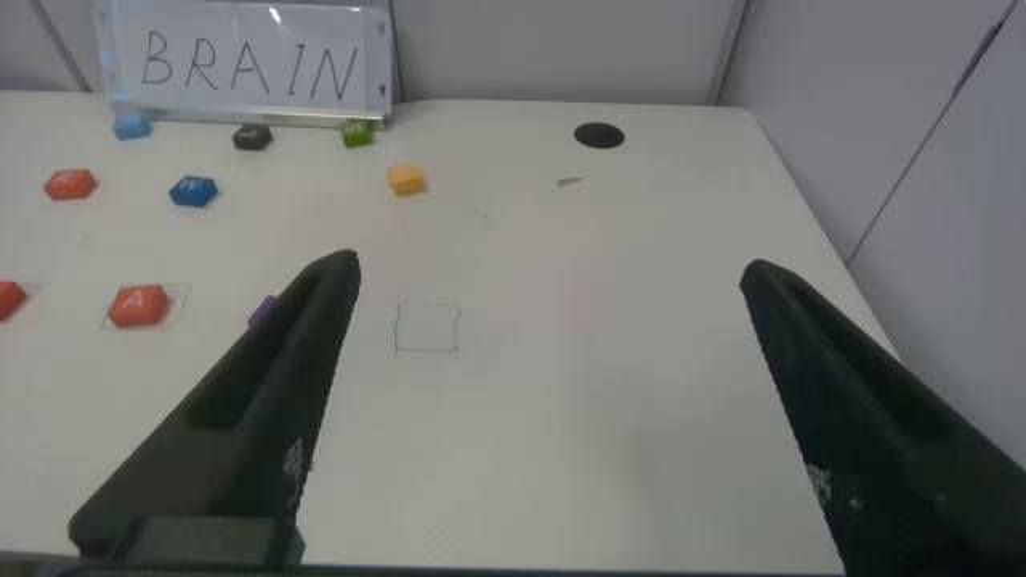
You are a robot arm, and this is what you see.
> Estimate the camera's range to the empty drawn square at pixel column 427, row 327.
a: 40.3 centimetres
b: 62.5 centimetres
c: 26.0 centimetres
a
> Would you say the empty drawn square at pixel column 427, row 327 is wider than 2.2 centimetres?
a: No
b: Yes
b
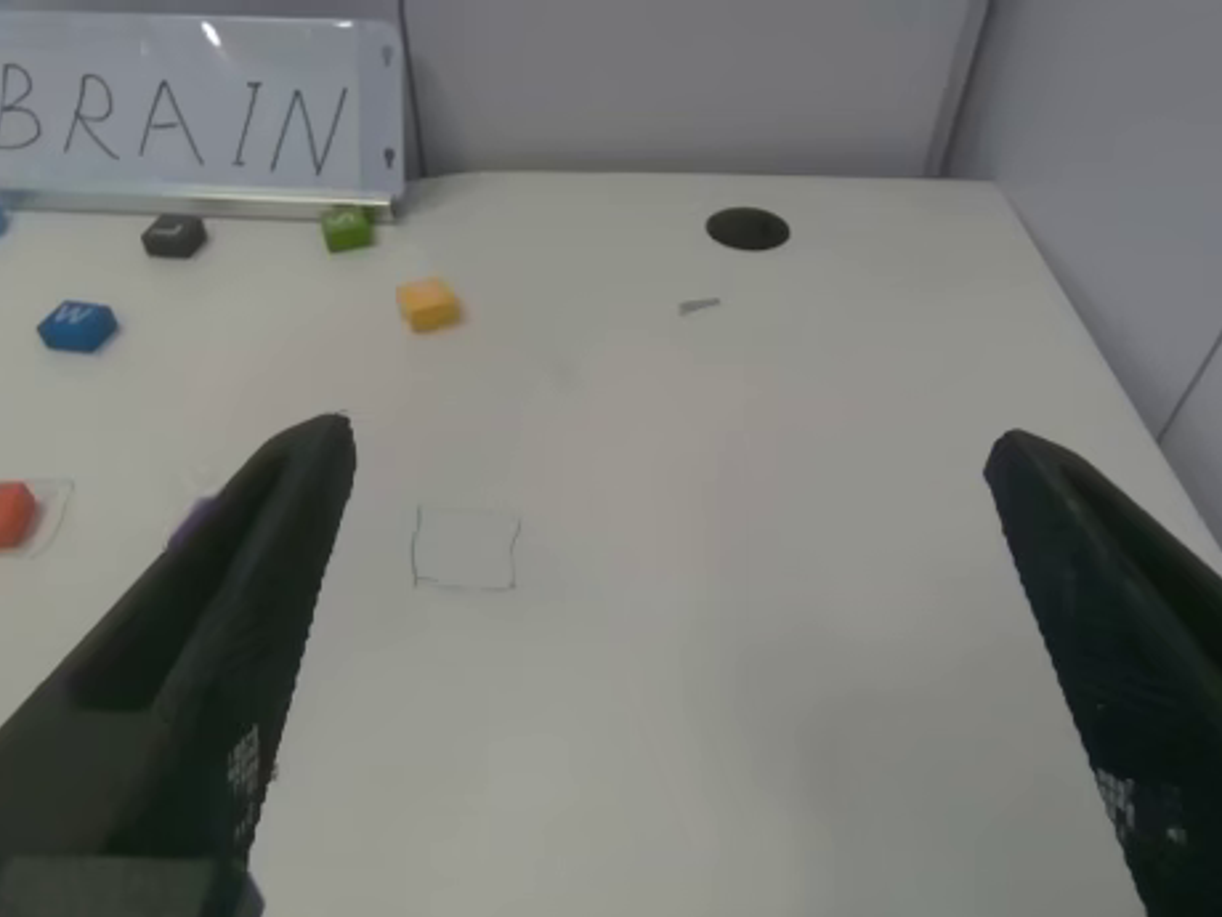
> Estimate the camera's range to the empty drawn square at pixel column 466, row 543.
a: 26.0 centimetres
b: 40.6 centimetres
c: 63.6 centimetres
b
